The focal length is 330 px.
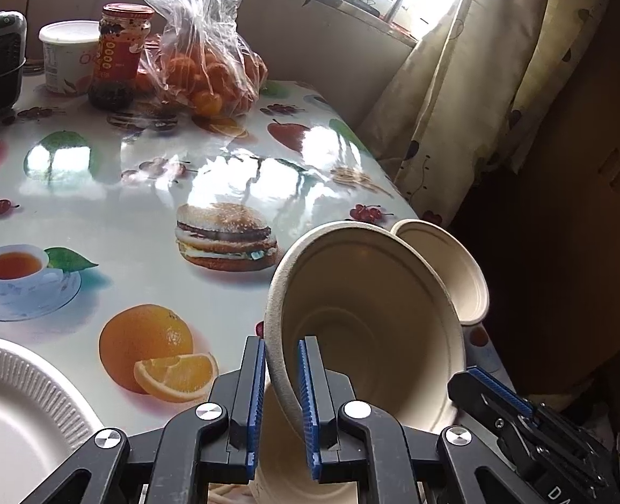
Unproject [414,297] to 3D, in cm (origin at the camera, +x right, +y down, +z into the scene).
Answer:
(6.5, 2.8, 19.6)

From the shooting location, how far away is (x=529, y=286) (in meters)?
0.835

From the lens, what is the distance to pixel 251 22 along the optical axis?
53.3cm

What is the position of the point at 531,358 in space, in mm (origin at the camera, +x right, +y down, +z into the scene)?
(688, 314, 806)

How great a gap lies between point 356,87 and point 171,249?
670mm

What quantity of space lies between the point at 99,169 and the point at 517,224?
1.036 metres

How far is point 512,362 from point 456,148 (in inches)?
27.76

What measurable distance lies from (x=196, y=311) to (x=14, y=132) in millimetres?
305

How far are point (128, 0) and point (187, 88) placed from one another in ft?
1.034

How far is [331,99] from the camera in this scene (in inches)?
29.14

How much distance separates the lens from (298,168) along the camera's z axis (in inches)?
16.50

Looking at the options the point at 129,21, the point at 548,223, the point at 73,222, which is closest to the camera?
the point at 73,222

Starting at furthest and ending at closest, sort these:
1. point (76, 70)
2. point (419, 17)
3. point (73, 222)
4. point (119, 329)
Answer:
point (419, 17) > point (76, 70) > point (73, 222) > point (119, 329)

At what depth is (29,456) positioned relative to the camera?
0.106 meters

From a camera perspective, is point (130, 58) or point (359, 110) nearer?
point (130, 58)

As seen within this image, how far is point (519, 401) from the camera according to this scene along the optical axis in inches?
6.04

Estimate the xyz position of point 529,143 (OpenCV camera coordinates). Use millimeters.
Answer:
(685, -338, 819)

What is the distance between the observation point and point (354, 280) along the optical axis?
0.627ft

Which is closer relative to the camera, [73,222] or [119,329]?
[119,329]

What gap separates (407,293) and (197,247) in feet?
0.557

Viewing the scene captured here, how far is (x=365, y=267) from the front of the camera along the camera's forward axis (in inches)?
7.49

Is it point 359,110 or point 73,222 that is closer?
point 73,222

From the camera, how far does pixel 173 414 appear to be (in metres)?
0.172
